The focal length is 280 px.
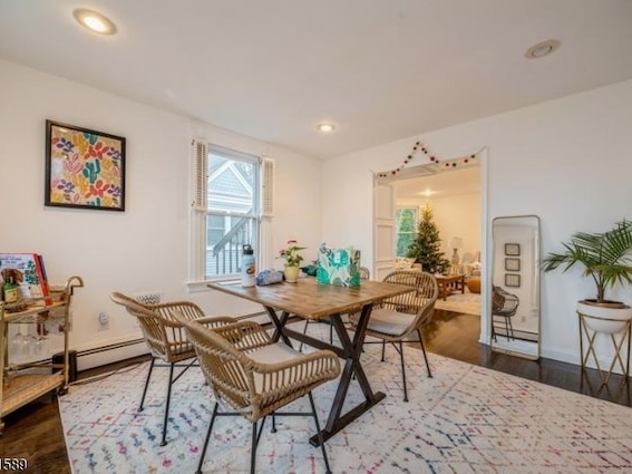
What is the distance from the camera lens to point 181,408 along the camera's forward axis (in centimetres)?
199

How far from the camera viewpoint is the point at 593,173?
2.53 meters

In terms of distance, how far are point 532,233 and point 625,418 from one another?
5.43 ft

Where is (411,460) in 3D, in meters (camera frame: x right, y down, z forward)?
(0.51, 1.19, 1.51)

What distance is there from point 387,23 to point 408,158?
219cm

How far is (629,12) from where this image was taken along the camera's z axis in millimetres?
1655

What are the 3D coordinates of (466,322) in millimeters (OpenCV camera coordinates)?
(2121, 1206, 3941)

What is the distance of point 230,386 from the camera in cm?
124

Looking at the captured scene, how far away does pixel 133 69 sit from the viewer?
2334mm

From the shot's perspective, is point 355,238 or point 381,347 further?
point 355,238

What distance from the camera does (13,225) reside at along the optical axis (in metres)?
2.30

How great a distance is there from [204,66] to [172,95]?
684mm

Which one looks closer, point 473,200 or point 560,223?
point 560,223

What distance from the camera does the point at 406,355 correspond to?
2.86 meters

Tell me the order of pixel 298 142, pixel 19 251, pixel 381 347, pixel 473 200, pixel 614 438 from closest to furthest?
pixel 614 438 → pixel 19 251 → pixel 381 347 → pixel 298 142 → pixel 473 200

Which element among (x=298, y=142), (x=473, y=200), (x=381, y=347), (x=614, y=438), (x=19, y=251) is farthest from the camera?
(x=473, y=200)

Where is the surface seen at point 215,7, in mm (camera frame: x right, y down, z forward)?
(-587, -1352, 1694)

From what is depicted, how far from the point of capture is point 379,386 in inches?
88.1

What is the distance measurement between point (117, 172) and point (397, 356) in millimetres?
3251

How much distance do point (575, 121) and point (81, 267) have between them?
15.4 ft

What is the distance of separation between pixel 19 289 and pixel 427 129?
4105 millimetres

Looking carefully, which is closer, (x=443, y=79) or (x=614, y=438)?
(x=614, y=438)

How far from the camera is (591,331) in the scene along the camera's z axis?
2.54 metres
